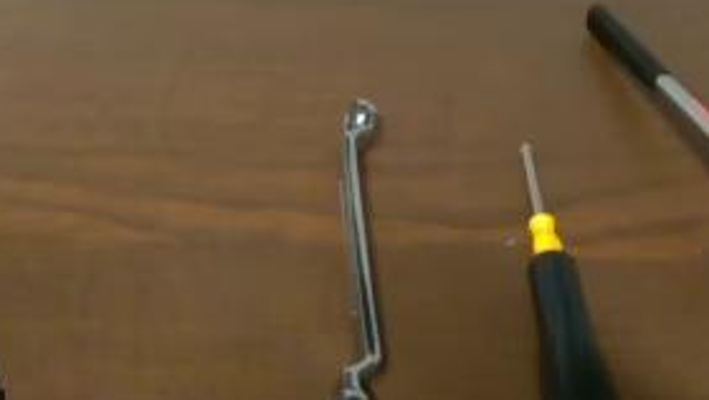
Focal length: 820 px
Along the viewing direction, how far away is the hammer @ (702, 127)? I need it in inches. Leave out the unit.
14.2
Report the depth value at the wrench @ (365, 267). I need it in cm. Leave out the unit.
31.8
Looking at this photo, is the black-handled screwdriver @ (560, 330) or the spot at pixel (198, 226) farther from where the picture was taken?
spot at pixel (198, 226)
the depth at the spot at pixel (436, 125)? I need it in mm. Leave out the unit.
386
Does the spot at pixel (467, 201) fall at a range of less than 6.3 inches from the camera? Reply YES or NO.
NO.
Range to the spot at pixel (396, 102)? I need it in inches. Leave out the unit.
15.7
